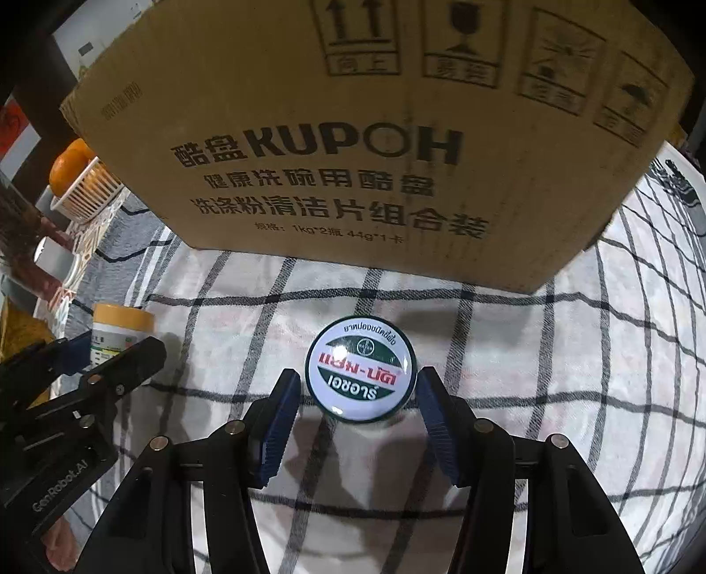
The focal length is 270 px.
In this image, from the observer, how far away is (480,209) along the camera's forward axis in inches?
3.11

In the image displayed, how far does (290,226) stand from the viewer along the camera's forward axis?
11.9 cm

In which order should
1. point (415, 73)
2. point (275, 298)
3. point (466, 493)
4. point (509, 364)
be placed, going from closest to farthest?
point (415, 73) < point (466, 493) < point (509, 364) < point (275, 298)

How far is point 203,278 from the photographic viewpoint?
0.160 meters

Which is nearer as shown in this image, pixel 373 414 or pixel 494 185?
pixel 494 185

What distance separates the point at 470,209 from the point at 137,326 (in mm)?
156

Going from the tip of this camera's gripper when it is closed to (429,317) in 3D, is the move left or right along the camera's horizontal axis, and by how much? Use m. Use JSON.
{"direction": "right", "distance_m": 0.035}

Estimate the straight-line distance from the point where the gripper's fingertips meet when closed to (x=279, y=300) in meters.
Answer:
0.062

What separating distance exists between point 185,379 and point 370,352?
11.5 cm

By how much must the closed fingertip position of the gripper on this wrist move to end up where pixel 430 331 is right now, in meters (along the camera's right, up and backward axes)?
(0.035, 0.023, -0.001)

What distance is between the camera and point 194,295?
0.513ft

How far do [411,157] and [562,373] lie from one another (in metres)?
0.129

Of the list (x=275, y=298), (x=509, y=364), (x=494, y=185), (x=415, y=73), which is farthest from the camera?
(x=275, y=298)

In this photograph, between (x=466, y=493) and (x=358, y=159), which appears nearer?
(x=358, y=159)

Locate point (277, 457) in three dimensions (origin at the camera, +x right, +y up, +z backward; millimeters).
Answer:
(-27, -52, -80)

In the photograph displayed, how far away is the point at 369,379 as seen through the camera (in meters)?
0.108

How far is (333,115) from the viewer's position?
0.189ft

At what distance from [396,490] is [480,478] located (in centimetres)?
6.6

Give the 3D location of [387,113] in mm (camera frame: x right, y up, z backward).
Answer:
(7, 46, -54)

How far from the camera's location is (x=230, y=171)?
0.279ft

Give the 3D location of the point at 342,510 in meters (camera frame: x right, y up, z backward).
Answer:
(-0.007, -0.098, -0.103)

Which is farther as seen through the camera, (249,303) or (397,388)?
(249,303)

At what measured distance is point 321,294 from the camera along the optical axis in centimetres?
14.5

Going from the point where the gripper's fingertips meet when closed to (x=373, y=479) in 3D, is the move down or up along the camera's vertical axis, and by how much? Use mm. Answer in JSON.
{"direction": "down", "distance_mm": 45}

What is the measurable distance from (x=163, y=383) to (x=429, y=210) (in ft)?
0.583

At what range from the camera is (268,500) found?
107 mm

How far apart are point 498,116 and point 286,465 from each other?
0.513 feet
